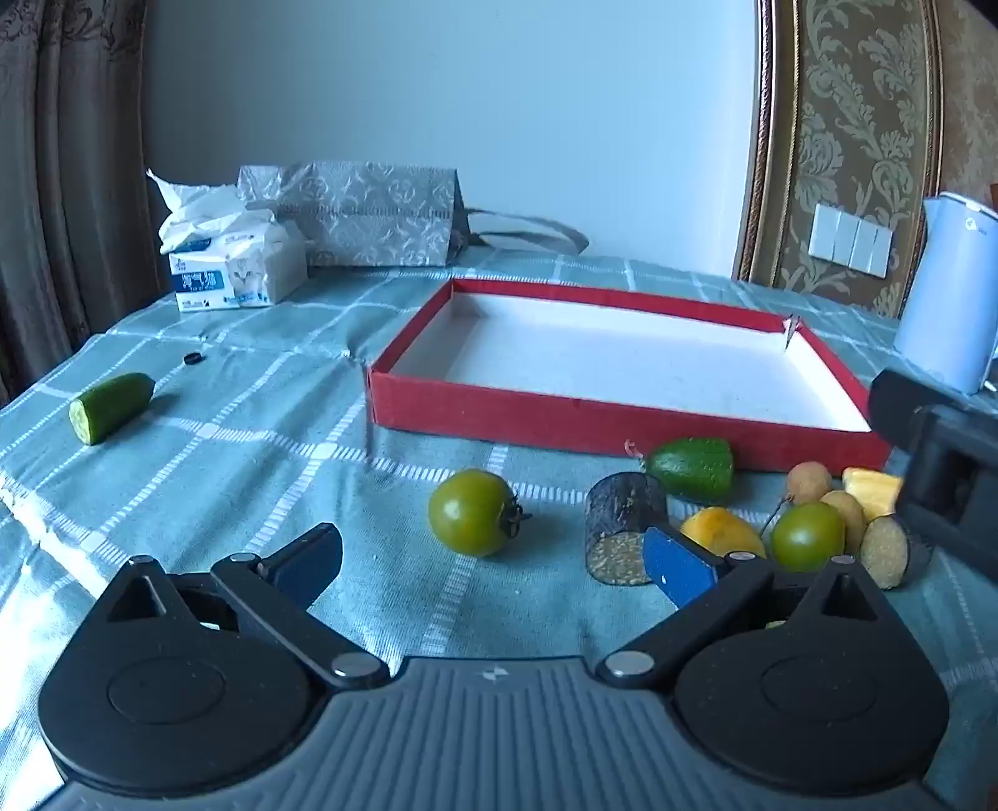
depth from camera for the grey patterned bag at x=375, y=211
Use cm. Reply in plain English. Relative to the camera, the grey patterned bag at x=375, y=211 sits at a depth of 50.0 cm.
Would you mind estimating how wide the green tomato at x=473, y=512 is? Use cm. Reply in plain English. From the image, the width of the green tomato at x=473, y=512 is estimated at 3.5 cm.
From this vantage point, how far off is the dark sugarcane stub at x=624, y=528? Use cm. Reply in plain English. Along the camera's viewing axis, the dark sugarcane stub at x=624, y=528 is 16.0 cm out.
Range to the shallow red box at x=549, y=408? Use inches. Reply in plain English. The shallow red box at x=549, y=408 appears at a camera distance of 9.0 in.
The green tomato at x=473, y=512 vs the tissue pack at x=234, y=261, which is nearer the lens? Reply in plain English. For the green tomato at x=473, y=512 versus the tissue pack at x=234, y=261, closer to the camera is the green tomato.
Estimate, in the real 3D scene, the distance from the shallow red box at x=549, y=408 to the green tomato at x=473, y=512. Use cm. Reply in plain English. The shallow red box at x=549, y=408 and the green tomato at x=473, y=512 sit about 7.8 cm from each other.
